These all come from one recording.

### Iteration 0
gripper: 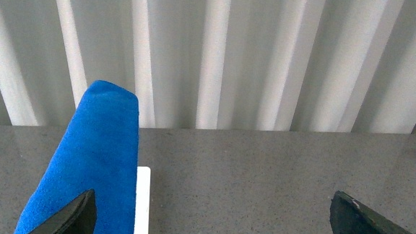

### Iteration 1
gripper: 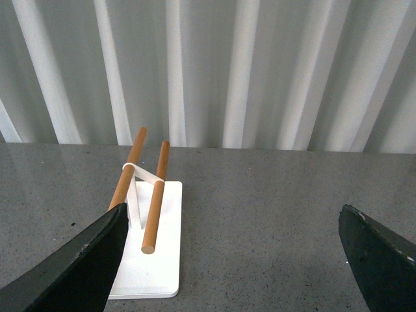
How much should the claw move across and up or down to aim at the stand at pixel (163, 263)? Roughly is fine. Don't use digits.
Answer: seventy-seven millimetres to the left / two hundred sixty-two millimetres down
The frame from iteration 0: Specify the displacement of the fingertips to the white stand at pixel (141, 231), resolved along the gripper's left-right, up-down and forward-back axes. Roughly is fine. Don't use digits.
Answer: seventy-three millimetres to the left / two hundred fifty-nine millimetres down / two hundred twenty-five millimetres forward
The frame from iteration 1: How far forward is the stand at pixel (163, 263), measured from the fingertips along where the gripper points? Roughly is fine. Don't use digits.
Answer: one hundred eighty-three millimetres
